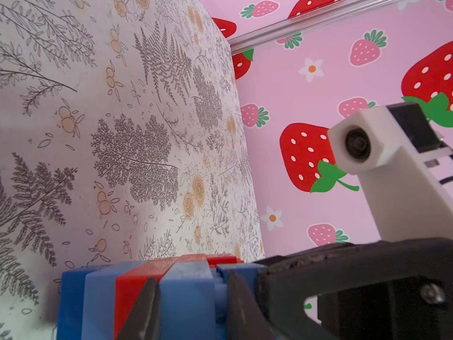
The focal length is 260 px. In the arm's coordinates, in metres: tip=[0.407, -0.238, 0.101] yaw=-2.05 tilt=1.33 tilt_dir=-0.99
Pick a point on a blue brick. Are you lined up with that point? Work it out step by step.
Blue brick: at (97, 325)
Going straight down, the gripper lands at: (85, 289)
Error right in the picture ≈ 0.010 m
Error up in the picture ≈ -0.013 m
Picture right, in the arm's axes = (cos(yaw), sin(yaw)) = (cos(-2.05), sin(-2.05)) = (-0.461, -0.887)
Picture up, in the arm's axes = (-sin(yaw), cos(yaw)) = (0.887, -0.461)
Move = error right × picture right + error up × picture up = 0.010 × (-0.461, -0.887) + (-0.013) × (0.887, -0.461) = (-0.016, -0.003) m
Goal = tip + move = (0.407, -0.238) + (-0.016, -0.003) = (0.391, -0.241) m
Length of the move = √((-0.016)² + (-0.003)²) = 0.016 m
Lined up (within 0.02 m)? 0.016 < 0.02, so yes
